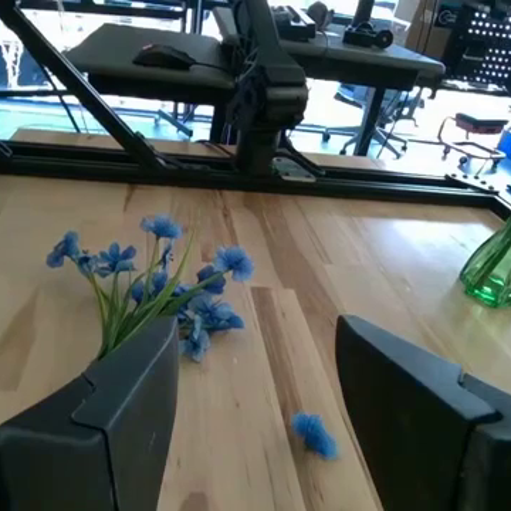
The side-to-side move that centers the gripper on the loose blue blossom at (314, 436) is 1.9 inches to the right.
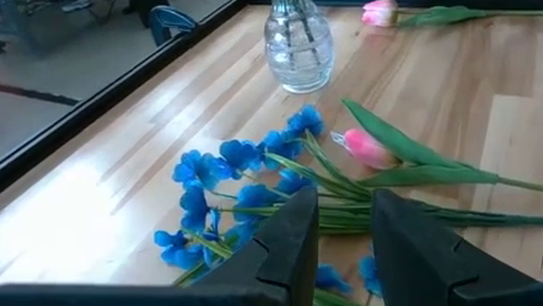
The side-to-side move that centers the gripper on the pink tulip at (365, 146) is 1.2 inches to the right.
